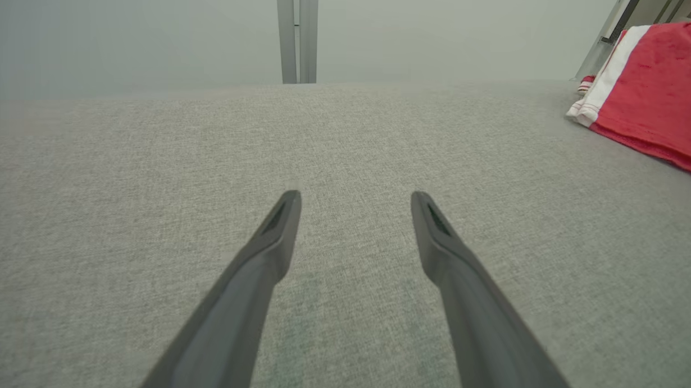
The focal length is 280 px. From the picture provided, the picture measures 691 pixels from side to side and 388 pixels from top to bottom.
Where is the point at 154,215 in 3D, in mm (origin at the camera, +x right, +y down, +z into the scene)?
(-109, 12, 155)

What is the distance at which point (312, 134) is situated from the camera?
229 millimetres

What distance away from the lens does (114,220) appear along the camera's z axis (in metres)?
0.150

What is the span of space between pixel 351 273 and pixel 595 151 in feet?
0.924

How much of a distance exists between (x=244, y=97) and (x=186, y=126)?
0.080 metres

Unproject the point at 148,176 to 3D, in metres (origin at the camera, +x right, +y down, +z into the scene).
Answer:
(-0.128, -0.011, 0.176)

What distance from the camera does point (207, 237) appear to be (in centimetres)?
14.7

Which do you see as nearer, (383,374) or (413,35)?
(383,374)

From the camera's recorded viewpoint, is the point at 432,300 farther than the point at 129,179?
No

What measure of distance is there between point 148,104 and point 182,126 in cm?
7.0

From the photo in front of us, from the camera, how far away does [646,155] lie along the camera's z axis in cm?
26.8

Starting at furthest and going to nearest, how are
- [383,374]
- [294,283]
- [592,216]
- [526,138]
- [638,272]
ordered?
[526,138] > [592,216] > [638,272] > [294,283] > [383,374]

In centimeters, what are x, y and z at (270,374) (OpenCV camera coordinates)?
(-2.9, 7.1, 10.7)

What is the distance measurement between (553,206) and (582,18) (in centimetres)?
97.3

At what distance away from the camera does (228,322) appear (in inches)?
2.45

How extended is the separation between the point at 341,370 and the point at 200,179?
0.141 m

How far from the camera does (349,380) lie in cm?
10.9

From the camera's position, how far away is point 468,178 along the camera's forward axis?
203 mm

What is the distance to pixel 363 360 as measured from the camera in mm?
114

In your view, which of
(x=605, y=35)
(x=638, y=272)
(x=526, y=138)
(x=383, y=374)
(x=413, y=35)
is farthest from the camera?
(x=605, y=35)

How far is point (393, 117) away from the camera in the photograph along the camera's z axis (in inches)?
10.52

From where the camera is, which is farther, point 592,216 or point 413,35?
point 413,35

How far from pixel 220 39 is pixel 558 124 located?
0.598 m
